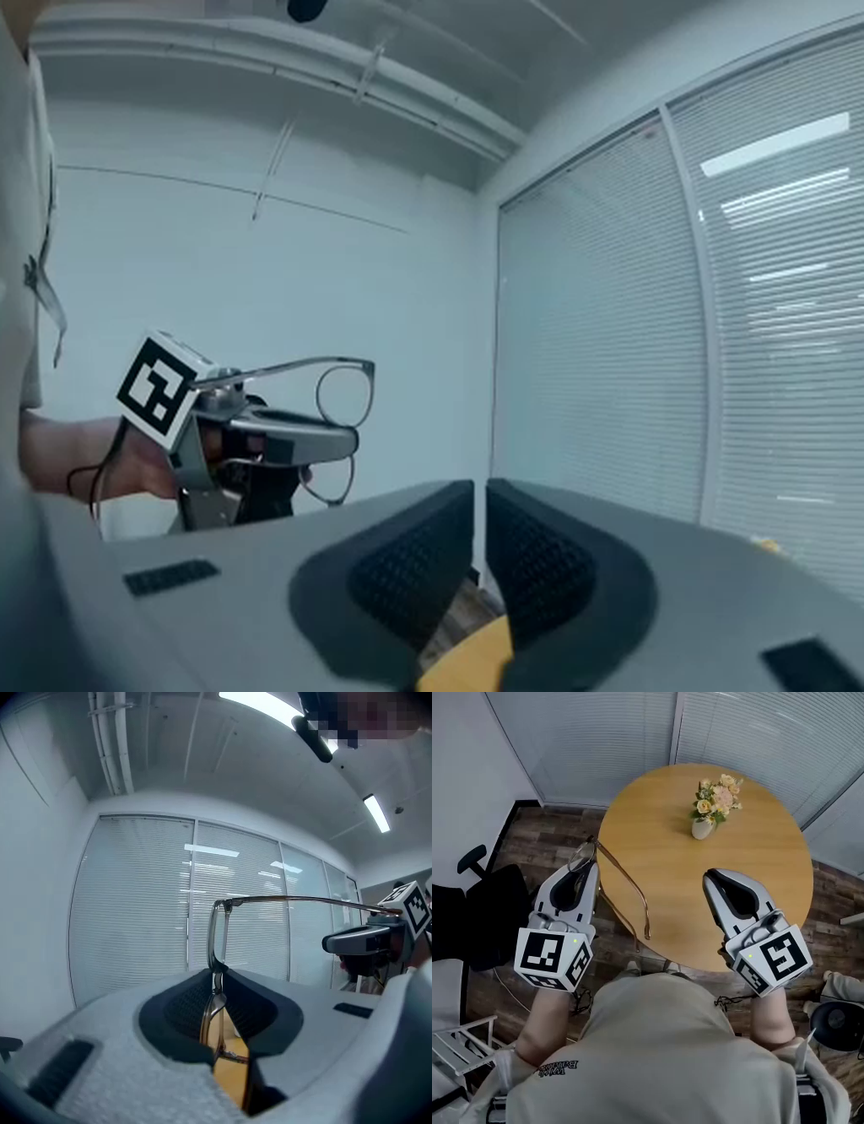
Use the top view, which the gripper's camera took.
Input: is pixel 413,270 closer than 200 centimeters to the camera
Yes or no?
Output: Yes
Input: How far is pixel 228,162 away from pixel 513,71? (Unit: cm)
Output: About 189.2 centimeters
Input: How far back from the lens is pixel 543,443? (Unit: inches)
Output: About 48.2 inches
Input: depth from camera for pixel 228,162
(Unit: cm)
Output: About 130.5 centimeters
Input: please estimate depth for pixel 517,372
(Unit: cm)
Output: About 142.7 centimeters
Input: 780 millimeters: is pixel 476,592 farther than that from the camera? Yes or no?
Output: Yes
